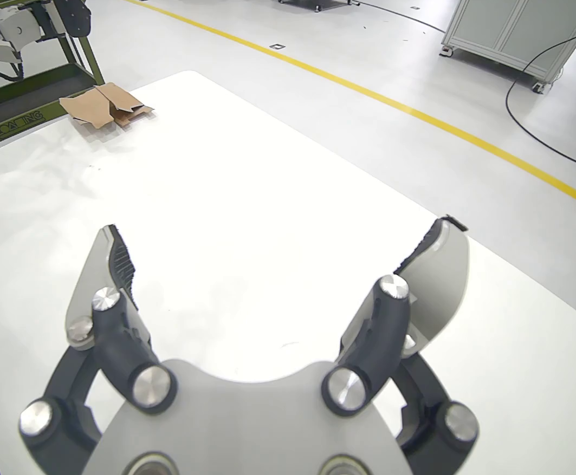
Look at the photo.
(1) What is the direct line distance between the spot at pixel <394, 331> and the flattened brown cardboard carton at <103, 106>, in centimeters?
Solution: 64.9 cm
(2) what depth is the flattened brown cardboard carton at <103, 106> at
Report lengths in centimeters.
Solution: 47.3 cm
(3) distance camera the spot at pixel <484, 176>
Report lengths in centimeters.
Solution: 144.5 cm
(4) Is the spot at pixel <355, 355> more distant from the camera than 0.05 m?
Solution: yes
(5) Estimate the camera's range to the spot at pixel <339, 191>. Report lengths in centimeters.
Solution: 43.6 cm
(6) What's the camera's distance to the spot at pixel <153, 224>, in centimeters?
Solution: 37.4 cm
